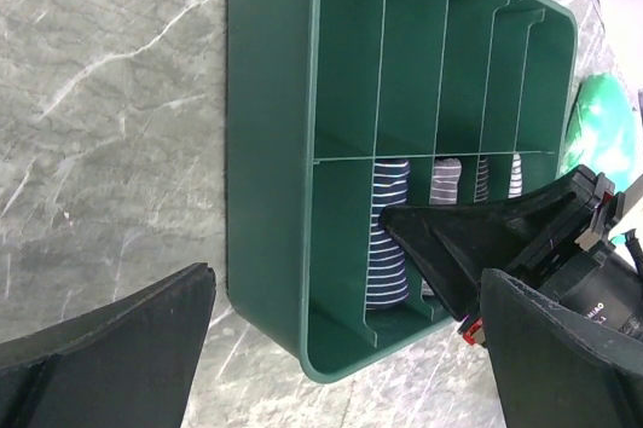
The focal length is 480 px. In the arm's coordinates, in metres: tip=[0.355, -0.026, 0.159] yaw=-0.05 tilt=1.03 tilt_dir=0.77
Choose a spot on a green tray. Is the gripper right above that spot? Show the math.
Green tray: at (378, 42)
Where the gripper would land: (143, 213)
Gap right in the picture ≈ 0.102 m
Gap up in the picture ≈ 0.089 m
Picture right, in the arm's axes = (cos(yaw), sin(yaw)) = (cos(-0.05), sin(-0.05)) = (0.999, -0.050)
Picture up, in the arm's axes = (-sin(yaw), cos(yaw)) = (0.050, 0.999)
Move = gap right × picture right + gap up × picture up = 0.102 × (0.999, -0.050) + 0.089 × (0.050, 0.999) = (0.106, 0.084) m
Target = tip + move = (0.355, -0.026) + (0.106, 0.084) = (0.461, 0.058) m
Distance to move = √(0.106² + 0.084²) = 0.135 m
Lined up (within 0.02 m)? 0.135 ≥ 0.02, so no
